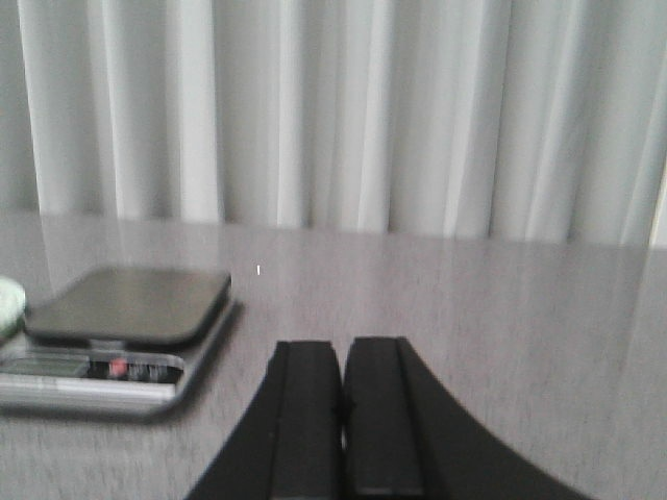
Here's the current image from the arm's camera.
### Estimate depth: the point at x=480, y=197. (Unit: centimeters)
79.6

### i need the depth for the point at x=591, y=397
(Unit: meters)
0.393

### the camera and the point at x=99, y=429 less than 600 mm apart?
Yes

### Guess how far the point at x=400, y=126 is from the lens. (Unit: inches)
30.9

